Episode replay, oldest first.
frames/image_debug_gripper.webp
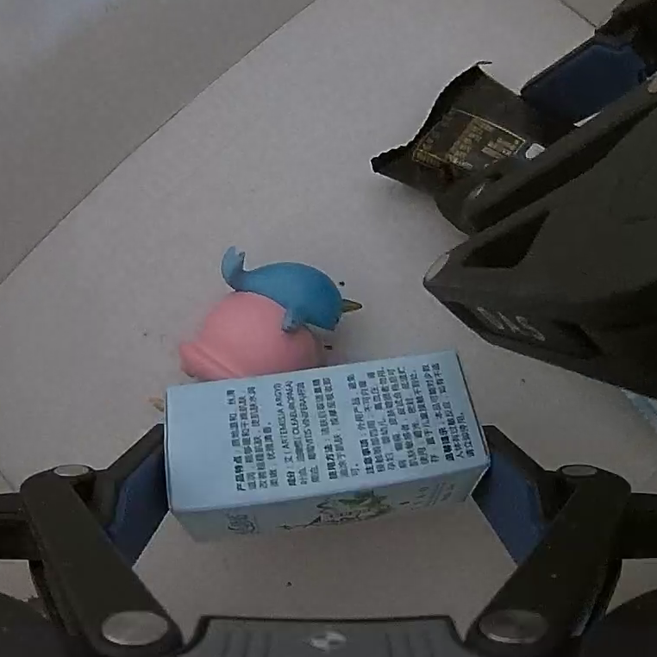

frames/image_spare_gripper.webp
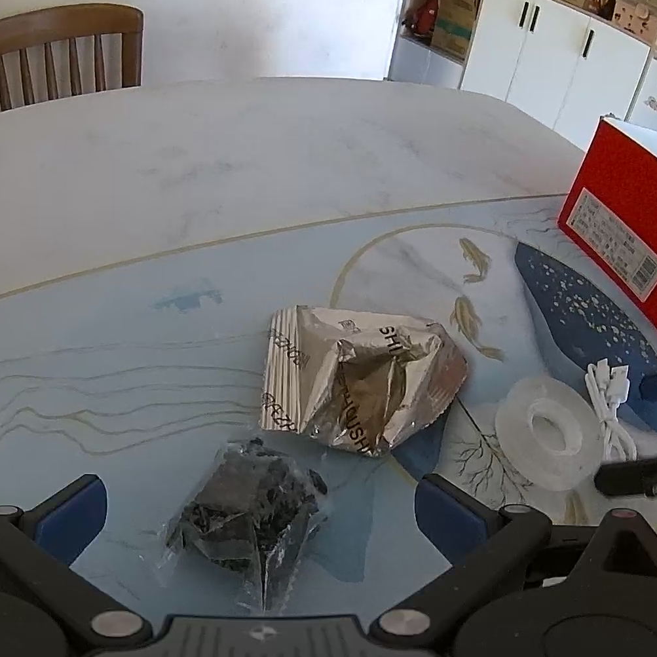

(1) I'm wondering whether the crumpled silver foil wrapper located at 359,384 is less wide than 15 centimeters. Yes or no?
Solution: yes
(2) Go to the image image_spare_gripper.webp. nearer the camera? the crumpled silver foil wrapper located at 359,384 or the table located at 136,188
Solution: That would be the crumpled silver foil wrapper.
